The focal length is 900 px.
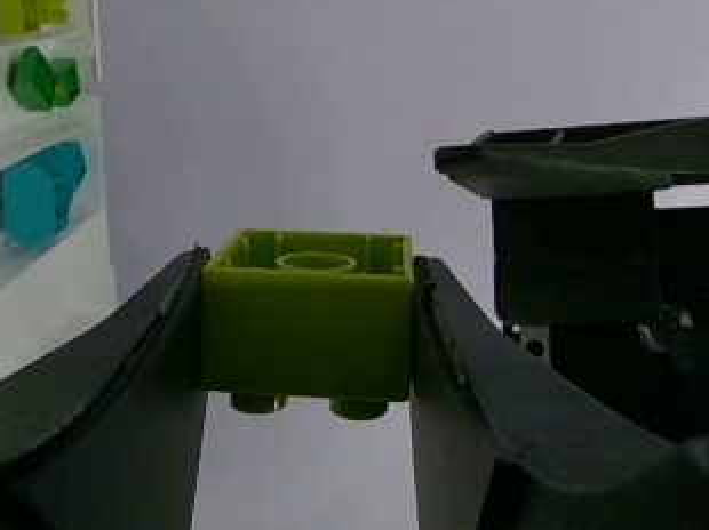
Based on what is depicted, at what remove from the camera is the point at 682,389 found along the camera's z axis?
0.851 feet

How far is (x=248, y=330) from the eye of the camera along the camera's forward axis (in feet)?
0.437

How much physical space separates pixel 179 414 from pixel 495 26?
2.340 ft

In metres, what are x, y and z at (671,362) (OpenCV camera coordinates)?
(0.090, 0.027, 0.261)

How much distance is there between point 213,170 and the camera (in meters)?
0.829

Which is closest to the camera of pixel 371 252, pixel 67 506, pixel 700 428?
pixel 67 506

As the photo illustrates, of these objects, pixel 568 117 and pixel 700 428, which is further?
pixel 568 117

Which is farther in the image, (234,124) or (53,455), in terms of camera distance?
(234,124)

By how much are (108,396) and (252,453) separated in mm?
867

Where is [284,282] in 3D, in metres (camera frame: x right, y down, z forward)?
(-0.010, 0.002, 0.130)

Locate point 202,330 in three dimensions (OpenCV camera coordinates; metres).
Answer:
(-0.022, 0.009, 0.132)

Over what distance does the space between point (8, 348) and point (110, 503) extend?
0.648 metres

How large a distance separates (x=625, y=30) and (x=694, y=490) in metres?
0.794

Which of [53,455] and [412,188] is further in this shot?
[412,188]

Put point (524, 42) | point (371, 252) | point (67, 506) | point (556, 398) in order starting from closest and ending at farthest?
point (67, 506) → point (556, 398) → point (371, 252) → point (524, 42)

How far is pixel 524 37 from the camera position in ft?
2.549

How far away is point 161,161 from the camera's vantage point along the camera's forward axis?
0.828 metres

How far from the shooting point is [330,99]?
0.802 m

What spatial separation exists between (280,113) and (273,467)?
0.365 m

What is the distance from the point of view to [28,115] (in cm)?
69.6

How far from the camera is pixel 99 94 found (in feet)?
2.648

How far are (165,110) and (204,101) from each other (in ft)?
0.123

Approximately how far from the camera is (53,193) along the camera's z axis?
2.185 ft
